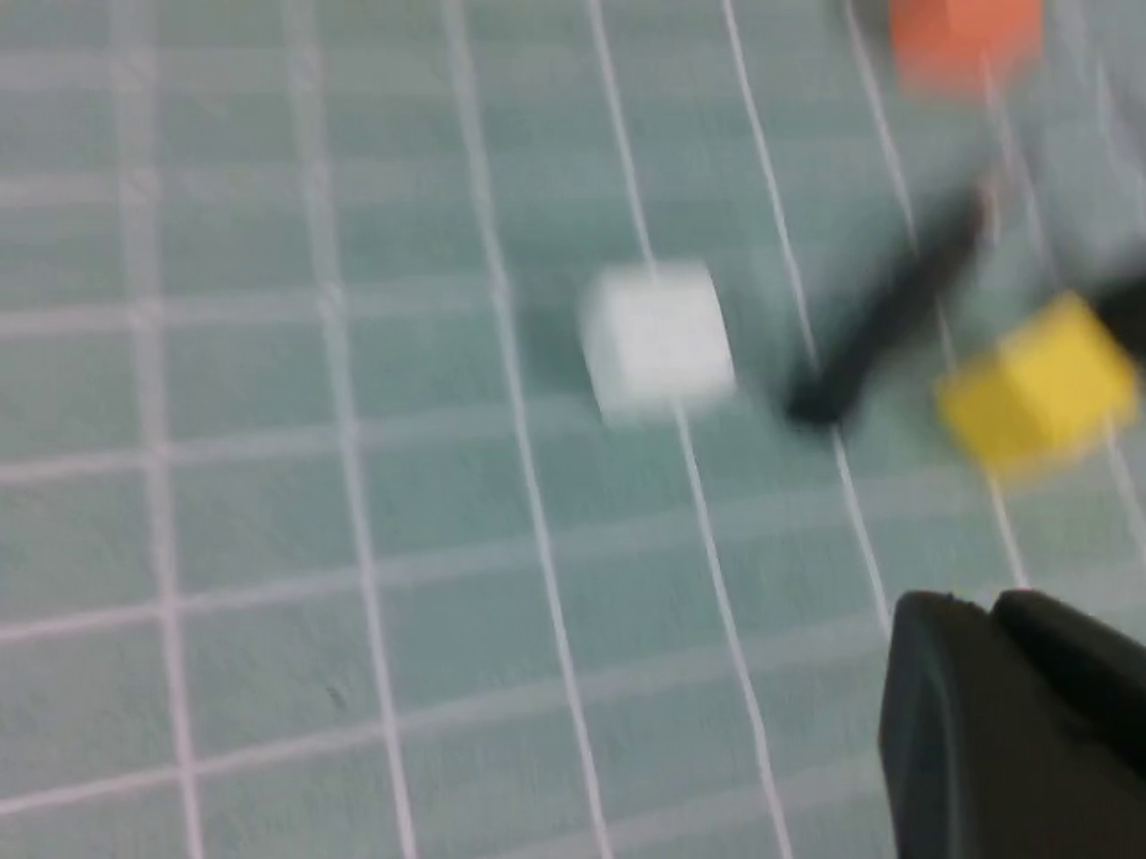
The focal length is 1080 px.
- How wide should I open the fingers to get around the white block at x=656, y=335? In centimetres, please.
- About 4.2cm.
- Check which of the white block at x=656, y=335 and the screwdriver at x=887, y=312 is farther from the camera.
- The screwdriver.
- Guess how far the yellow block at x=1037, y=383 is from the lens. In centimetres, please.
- About 32.4cm.
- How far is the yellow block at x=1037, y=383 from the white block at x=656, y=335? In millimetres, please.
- About 115mm.
